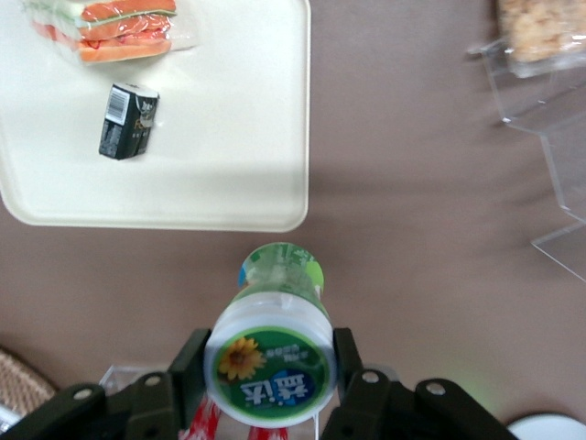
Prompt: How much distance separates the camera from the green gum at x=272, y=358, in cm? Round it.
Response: 13 cm.

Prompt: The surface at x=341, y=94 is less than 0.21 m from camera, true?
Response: No.

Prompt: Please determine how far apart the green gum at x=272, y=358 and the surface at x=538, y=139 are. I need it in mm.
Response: 397 mm.

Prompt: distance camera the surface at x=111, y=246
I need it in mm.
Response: 461 mm.

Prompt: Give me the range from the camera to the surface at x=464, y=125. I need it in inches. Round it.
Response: 15 in.

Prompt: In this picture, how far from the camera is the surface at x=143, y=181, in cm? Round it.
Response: 43 cm.

